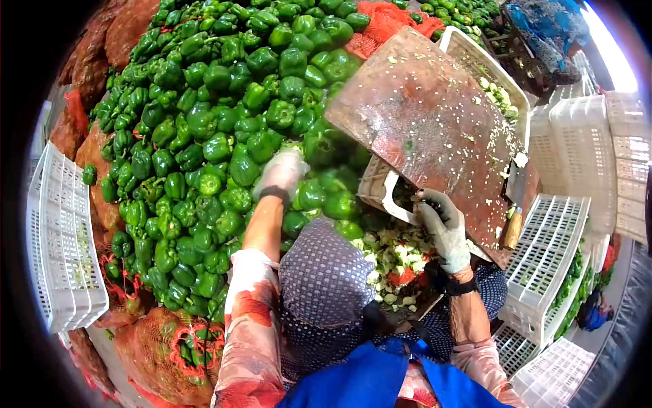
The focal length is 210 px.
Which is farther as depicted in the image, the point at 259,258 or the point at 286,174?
the point at 286,174

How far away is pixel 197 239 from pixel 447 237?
569mm

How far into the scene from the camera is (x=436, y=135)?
12.61 inches

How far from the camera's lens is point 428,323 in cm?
41.9

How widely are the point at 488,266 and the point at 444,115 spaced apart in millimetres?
400

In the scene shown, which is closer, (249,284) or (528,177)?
(249,284)

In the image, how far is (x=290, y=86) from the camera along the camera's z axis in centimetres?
45.1

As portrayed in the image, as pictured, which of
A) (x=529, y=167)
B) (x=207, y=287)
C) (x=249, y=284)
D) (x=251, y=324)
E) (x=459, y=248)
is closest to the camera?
(x=251, y=324)

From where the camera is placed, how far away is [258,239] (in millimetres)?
305

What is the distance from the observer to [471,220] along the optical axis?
1.160ft

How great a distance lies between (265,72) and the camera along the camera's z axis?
17.42 inches

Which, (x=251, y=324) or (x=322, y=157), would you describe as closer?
(x=251, y=324)

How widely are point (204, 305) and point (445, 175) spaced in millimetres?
747

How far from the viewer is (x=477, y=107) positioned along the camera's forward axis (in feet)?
1.091

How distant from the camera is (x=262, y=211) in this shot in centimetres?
34.2

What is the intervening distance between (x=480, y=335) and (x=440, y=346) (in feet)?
0.449

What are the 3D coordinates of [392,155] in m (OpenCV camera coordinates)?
(0.075, -0.085, 0.311)

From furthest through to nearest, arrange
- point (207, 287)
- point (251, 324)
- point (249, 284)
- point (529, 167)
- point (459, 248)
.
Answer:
1. point (207, 287)
2. point (529, 167)
3. point (459, 248)
4. point (249, 284)
5. point (251, 324)

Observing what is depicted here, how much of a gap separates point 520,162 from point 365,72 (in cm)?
39.1

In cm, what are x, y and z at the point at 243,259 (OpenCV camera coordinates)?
(-14.8, 7.1, 27.5)

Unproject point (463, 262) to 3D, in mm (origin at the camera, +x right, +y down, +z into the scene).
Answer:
(186, 81, 283)

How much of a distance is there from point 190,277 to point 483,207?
76.9 centimetres

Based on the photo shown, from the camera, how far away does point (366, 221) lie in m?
0.592
